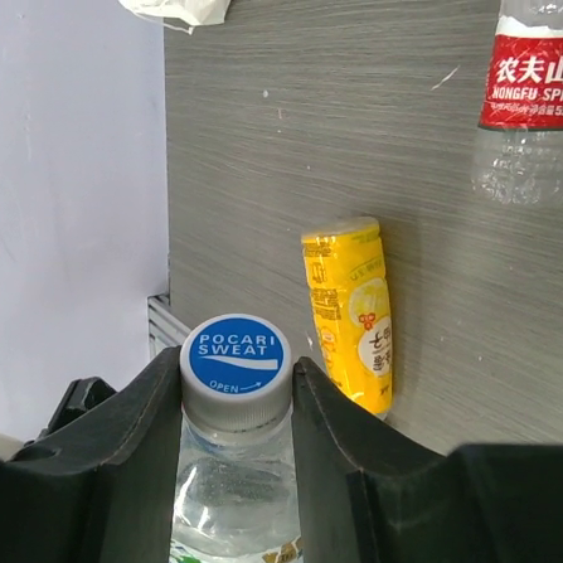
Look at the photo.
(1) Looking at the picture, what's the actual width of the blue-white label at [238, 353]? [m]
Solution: 0.026 m
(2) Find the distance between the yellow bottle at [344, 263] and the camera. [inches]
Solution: 15.9 in
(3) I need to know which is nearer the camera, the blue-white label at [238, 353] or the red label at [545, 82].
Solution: The blue-white label
